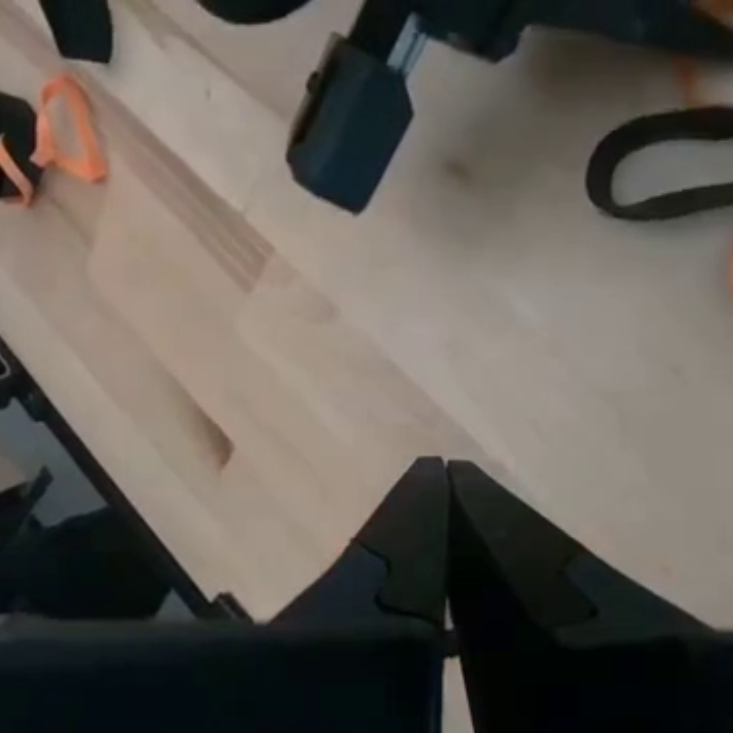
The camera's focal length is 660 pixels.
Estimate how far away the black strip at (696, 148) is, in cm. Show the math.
True span ~ 2.8 cm
Edges: (689, 110), (707, 208)
Span in the image = sqrt((707 - 689)**2 + (208 - 110)**2) = 100 px
Depth = focal length * true span / span in the image = 660 * 2.8 / 100 = 18.5 cm
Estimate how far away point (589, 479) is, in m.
0.223
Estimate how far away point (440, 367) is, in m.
0.246
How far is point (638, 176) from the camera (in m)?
0.196
